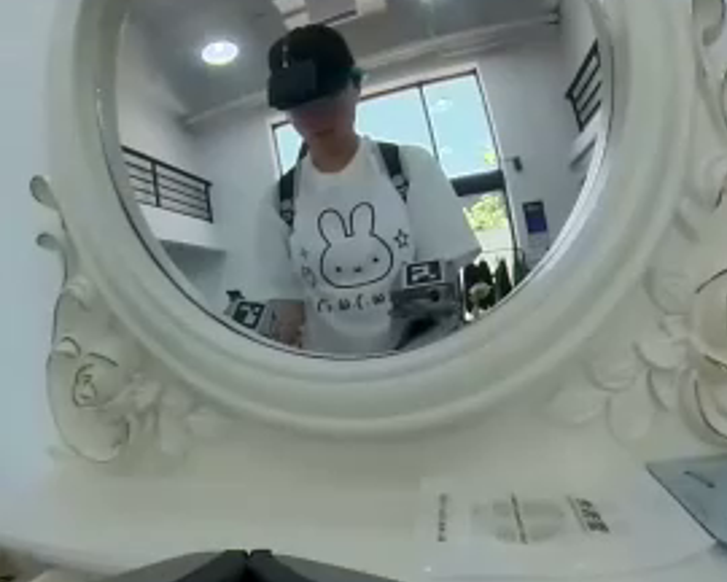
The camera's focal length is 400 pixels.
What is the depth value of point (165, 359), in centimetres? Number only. 29.5
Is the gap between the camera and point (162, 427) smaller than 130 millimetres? Nope
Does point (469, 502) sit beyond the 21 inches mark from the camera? Nope
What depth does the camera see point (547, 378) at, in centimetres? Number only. 25.6
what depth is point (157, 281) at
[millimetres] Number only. 316
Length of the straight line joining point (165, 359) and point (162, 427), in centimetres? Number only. 6.7
